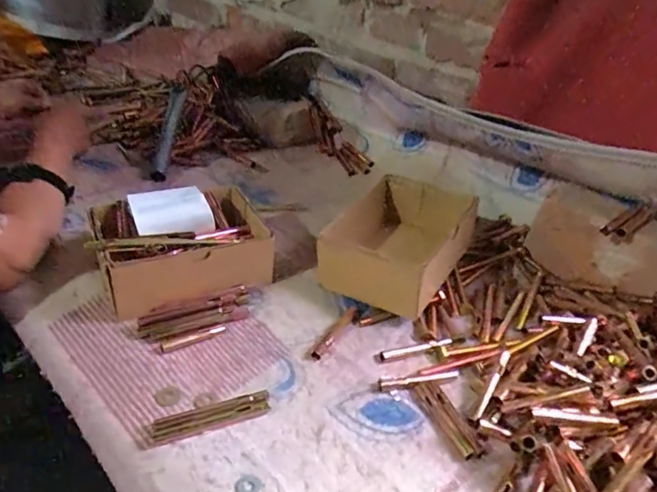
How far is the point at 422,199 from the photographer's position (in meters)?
0.700

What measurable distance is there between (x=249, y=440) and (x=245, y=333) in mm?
125

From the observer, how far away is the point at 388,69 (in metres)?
0.937

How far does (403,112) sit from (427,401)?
0.517m

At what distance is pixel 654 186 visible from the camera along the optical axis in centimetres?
60.1

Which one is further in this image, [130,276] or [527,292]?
[527,292]

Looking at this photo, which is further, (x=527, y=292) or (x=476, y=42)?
(x=476, y=42)

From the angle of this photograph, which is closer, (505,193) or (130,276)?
(130,276)

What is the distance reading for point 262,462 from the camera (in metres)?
0.430

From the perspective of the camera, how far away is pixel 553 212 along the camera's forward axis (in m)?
0.686

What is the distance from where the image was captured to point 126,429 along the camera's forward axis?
0.450m

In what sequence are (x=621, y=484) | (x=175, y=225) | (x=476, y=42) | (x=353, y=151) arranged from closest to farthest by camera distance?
(x=621, y=484) < (x=175, y=225) < (x=476, y=42) < (x=353, y=151)

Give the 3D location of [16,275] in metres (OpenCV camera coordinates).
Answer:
(-0.356, 0.034, 0.577)

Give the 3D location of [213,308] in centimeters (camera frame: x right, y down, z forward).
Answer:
(-12.4, 6.8, 55.0)

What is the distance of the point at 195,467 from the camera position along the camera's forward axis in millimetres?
418

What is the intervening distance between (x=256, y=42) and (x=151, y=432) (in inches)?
41.38

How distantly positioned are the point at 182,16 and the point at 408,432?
107.6cm

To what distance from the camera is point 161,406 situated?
46.4 centimetres

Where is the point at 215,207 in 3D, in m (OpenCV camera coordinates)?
(-0.143, -0.049, 0.639)

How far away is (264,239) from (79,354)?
0.730ft

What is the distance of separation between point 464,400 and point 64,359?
40.2 centimetres

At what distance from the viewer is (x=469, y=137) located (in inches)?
27.67

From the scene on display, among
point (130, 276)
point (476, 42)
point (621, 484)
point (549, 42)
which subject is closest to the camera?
point (621, 484)
